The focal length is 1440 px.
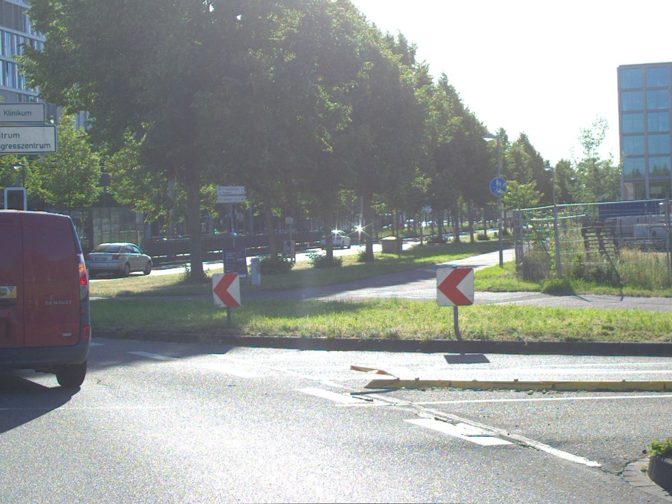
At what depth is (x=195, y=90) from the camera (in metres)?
40.8

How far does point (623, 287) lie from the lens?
1219 inches

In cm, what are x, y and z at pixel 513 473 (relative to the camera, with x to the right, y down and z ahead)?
(112, 139, 908)

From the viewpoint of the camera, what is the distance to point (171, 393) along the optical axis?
45.6 ft

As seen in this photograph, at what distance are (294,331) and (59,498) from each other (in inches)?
479

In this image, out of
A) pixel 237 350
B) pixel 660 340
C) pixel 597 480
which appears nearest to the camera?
pixel 597 480

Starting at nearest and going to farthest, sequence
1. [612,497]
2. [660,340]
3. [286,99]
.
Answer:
[612,497] → [660,340] → [286,99]

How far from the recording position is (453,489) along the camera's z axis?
8.49m

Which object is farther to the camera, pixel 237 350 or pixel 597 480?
pixel 237 350

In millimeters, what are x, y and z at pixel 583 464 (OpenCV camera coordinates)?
(1613, 1377, 9369)

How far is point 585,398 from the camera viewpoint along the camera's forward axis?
13.0m

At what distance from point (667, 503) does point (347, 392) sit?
627 centimetres

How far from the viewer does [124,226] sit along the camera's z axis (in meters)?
71.3

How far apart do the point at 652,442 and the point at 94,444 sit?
4.02 m

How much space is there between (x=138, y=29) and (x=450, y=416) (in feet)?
100.0

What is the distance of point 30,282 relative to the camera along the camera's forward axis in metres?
13.3

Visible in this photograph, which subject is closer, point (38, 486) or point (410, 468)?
point (38, 486)

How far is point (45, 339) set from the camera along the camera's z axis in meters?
13.3

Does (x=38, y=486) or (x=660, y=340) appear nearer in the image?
(x=38, y=486)

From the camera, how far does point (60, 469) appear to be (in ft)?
30.7

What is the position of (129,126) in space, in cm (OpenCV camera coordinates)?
(-601, -364, 4207)

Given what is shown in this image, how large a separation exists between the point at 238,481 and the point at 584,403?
15.0ft

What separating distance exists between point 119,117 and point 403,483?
34.1 metres
